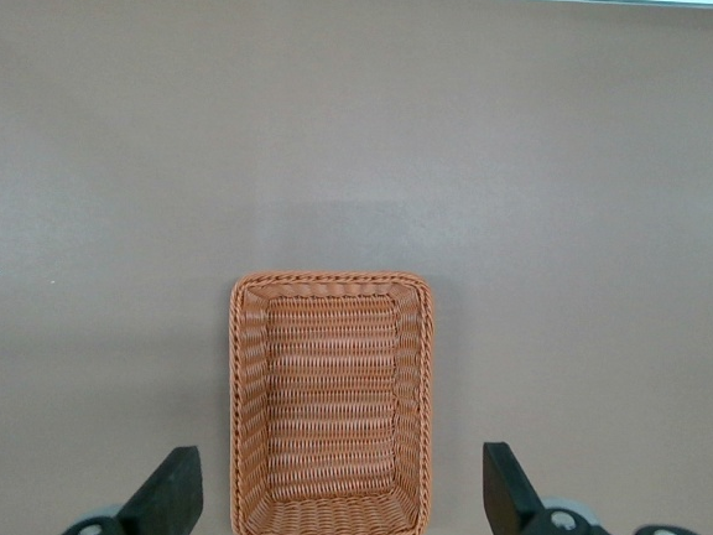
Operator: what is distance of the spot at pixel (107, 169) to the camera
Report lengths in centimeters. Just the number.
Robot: 62.7
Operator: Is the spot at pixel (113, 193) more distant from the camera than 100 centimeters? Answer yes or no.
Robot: No.
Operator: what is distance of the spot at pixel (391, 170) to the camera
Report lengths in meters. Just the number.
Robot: 0.639
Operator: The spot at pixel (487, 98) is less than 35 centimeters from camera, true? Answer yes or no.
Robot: No.
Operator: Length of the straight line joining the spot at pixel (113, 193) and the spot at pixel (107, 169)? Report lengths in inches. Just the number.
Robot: 1.3
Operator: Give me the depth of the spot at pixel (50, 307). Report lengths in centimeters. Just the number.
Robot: 62.5
